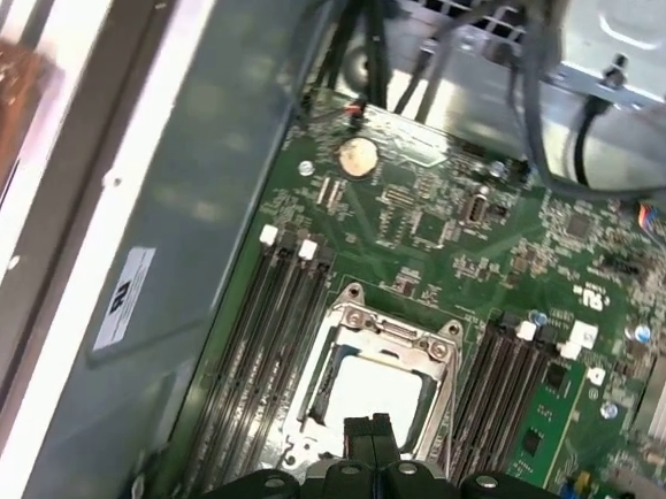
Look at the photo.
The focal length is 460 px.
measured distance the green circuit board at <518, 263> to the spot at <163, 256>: 17.5 cm
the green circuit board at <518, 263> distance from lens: 23.6 cm
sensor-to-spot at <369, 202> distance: 24.1 cm
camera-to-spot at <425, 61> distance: 25.8 cm
